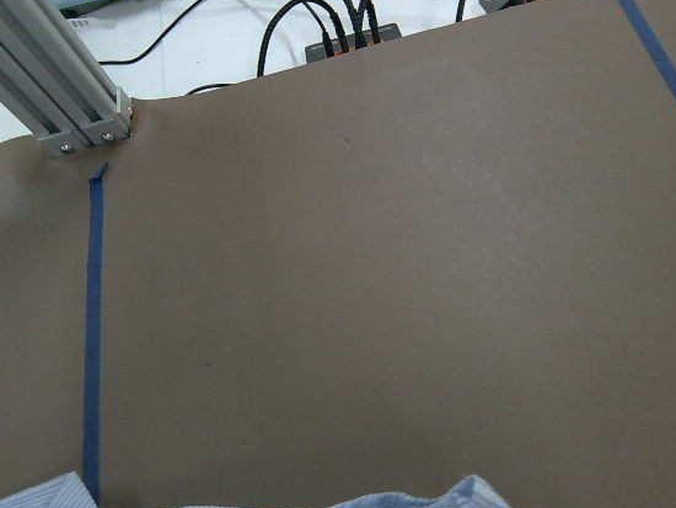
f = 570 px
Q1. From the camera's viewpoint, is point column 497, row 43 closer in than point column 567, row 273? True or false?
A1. False.

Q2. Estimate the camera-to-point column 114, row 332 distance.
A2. 36.0 cm.

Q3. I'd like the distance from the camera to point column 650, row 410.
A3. 28.8 cm.

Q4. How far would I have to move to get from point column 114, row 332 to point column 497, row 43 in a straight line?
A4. 32.8 cm.

